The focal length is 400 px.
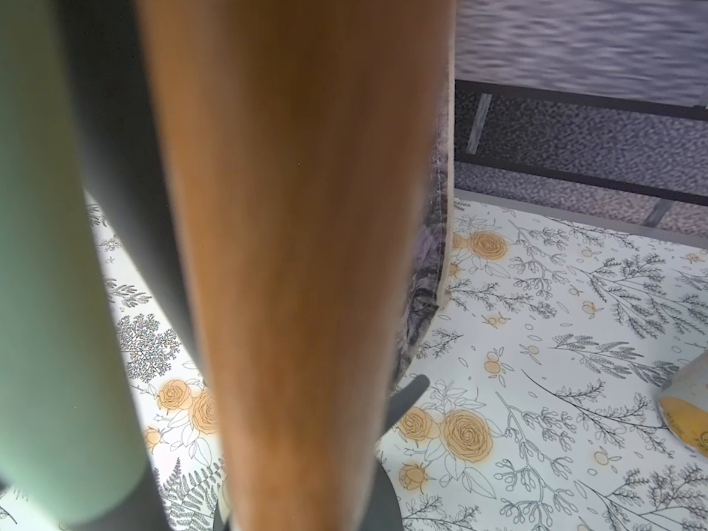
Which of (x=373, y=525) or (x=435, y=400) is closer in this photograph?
(x=373, y=525)

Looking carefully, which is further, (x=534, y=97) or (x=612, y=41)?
(x=534, y=97)

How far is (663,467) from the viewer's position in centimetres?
35.1

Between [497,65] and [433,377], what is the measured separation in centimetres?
31.1

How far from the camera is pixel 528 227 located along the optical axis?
503 mm

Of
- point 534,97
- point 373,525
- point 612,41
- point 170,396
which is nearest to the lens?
point 373,525

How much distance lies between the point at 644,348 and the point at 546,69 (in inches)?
10.48

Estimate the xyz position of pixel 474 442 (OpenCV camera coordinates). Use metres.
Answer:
(0.094, 0.135, 0.350)

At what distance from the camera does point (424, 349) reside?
39.8 centimetres

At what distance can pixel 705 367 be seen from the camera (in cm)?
33.8

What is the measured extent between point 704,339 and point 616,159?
0.188 metres

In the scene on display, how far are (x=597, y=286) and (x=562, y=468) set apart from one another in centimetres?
18.6

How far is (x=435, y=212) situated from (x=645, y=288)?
9.47 inches

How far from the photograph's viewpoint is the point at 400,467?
1.090 feet

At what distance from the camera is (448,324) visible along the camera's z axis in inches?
16.42

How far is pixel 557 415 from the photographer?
14.57 inches

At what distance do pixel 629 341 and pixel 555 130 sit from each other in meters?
0.219

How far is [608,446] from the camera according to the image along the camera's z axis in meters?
0.358

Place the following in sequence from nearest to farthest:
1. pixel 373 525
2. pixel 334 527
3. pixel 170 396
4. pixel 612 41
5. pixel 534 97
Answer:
1. pixel 334 527
2. pixel 373 525
3. pixel 170 396
4. pixel 612 41
5. pixel 534 97

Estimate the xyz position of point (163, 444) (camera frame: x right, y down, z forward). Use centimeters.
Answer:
(-16.6, 14.6, 32.6)

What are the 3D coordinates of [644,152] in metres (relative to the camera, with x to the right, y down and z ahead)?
(0.296, -0.110, 0.486)

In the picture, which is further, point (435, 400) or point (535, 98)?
point (535, 98)

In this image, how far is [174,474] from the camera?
0.313 meters
